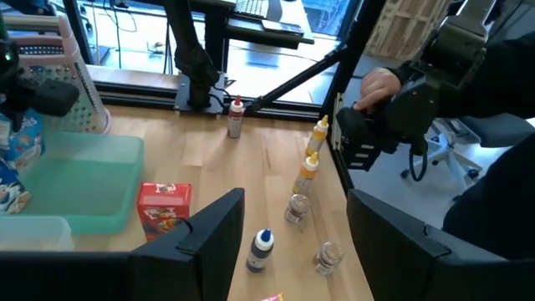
Exercise: find the lateral displacement from the fingertips to the red box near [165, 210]. Answer: Left 6.6 inches.
How far in the gripper's pointing direction does the red box lie beyond the fingertips? Answer: 9.8 inches.
